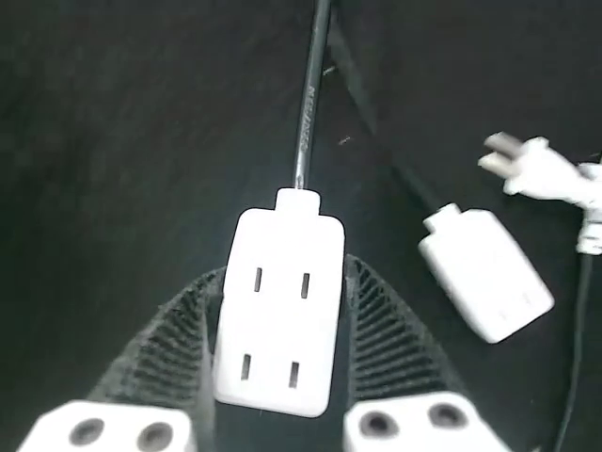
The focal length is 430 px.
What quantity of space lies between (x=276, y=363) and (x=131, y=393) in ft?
0.13

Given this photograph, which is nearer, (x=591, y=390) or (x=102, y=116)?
(x=102, y=116)

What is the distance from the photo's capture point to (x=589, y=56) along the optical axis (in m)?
0.18

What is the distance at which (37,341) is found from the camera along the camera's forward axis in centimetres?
19.3

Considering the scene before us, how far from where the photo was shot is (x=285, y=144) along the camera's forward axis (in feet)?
0.61

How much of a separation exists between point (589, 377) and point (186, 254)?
0.20 meters

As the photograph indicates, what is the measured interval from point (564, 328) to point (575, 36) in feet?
0.43

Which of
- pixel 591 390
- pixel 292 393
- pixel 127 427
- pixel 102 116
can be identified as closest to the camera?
pixel 127 427

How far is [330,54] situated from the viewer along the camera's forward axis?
0.18 m

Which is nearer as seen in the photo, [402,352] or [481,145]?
[402,352]

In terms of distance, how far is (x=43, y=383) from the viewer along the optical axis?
195 millimetres

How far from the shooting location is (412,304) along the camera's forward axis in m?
0.20

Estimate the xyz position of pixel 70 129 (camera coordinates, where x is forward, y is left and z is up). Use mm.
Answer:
(181, 95, 38)

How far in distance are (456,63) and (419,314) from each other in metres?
0.11

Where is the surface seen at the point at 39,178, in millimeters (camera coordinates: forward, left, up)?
(183, 110, 18)

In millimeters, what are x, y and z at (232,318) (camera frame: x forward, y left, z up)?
(114, 17, -26)

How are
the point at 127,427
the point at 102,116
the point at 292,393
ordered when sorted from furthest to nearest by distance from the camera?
the point at 102,116 > the point at 292,393 > the point at 127,427

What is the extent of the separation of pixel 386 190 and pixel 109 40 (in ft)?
0.43

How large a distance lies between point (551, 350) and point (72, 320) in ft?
0.72

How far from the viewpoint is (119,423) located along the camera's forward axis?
0.245ft

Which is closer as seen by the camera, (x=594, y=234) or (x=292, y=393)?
(x=292, y=393)

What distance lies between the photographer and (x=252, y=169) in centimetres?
18.5

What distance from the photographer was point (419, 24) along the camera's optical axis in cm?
18.1
